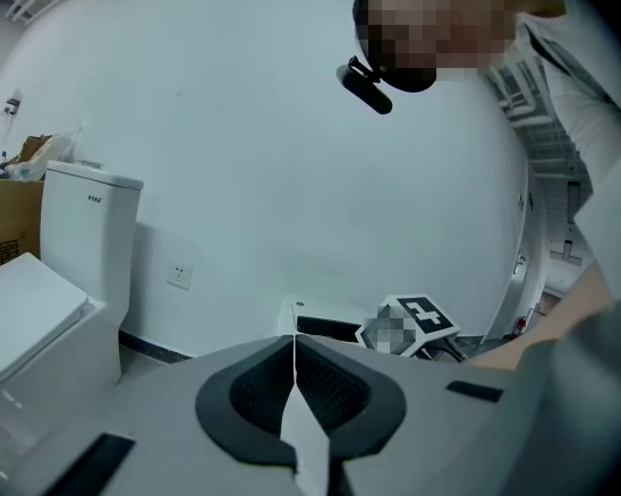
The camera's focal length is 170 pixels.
Q1. In terms of depth, which comes first from the camera: the spot at column 400, row 368 or the spot at column 372, row 116?
A1. the spot at column 400, row 368

Q2. how far the spot at column 411, row 309 from the spot at column 296, row 198
Round it. Say it as you would aloud.
A2. forty-seven centimetres

Q3. dist the spot at column 376, row 176 to the spot at column 372, row 116? Round it. Say it as you would aloud.
A3. twenty-four centimetres

Q4. Which of the spot at column 411, row 309 and the spot at column 376, row 176 is the camera farther from?
A4. the spot at column 376, row 176

Q5. distance from the spot at column 153, row 358 to the spot at column 400, row 368? Round it. Say it as you would aloud.
A5. ninety-four centimetres

Q6. Tell me the distance between the camera and the spot at column 335, row 207. Round it. Say it as you would aloud.
A6. fifty-eight centimetres

